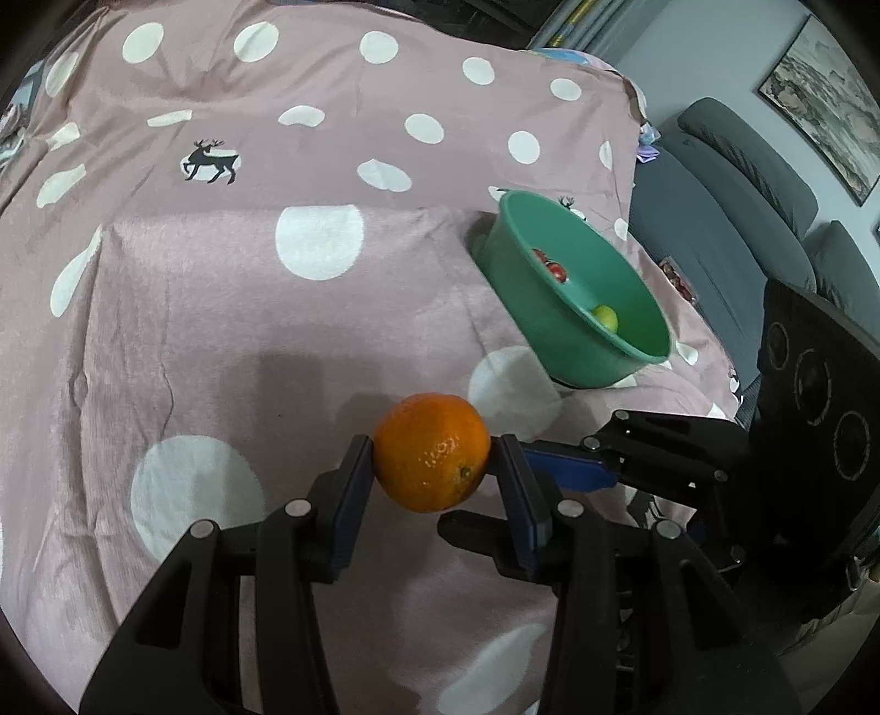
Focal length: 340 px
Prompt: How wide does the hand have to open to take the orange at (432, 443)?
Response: 3.9 centimetres.

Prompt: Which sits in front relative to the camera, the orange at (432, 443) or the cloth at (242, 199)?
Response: The orange.

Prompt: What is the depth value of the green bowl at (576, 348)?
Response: 22.4 centimetres.

